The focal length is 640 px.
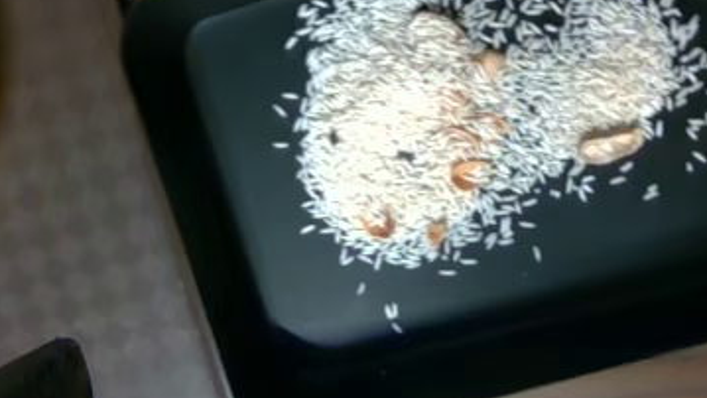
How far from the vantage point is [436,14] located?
25.8 cm

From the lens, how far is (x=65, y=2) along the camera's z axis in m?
0.28

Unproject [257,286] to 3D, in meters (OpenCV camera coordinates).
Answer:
(-0.042, 0.039, 0.291)

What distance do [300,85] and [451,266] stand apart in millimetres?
103

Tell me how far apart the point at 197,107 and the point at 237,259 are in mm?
68

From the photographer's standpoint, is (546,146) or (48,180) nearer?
(546,146)

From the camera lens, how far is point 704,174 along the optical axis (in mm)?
262

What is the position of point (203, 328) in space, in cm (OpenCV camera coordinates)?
(-6.7, 5.8, 29.7)

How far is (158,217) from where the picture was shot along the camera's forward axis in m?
0.29

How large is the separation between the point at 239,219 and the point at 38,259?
3.72 inches

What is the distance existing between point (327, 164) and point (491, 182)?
0.232ft

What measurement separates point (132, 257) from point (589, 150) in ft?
0.67

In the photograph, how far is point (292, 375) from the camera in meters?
0.29

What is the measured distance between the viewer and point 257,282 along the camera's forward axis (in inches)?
11.46

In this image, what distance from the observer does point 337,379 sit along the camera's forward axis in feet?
0.96

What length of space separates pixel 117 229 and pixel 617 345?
8.65 inches

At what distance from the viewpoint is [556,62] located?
0.26 m

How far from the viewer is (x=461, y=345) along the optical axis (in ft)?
0.93

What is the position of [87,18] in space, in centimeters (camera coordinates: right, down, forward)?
(-11.4, -7.8, 27.9)

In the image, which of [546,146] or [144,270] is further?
[144,270]
